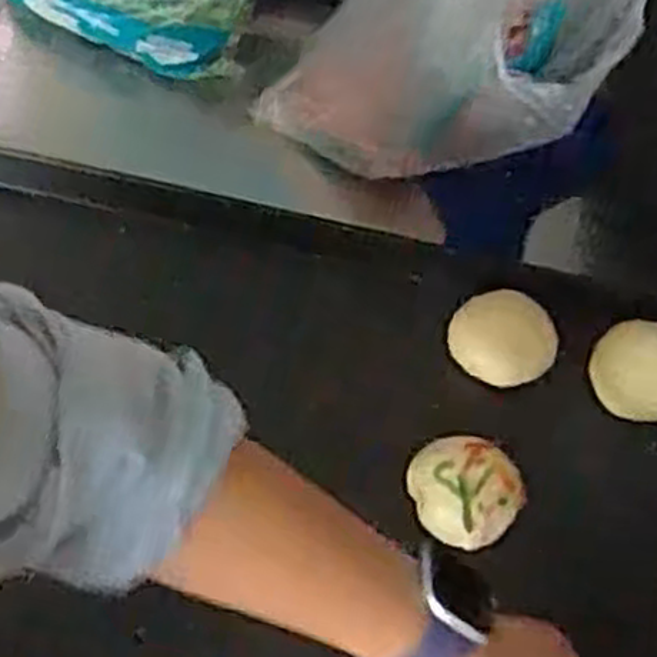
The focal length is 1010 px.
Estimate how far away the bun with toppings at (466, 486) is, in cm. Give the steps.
Edges: (407, 493), (526, 493)
Actual size ~ 7.3 cm
Size in the image = 526 - 407 = 119 px
Distance = focal length * actual size / size in the image = 1010 * 7.3 / 119 = 62.0 cm
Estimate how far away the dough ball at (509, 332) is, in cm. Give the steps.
Edges: (446, 340), (559, 340)
Actual size ~ 7.5 cm
Size in the image = 559 - 446 = 113 px
Distance = focal length * actual size / size in the image = 1010 * 7.5 / 113 = 67.0 cm
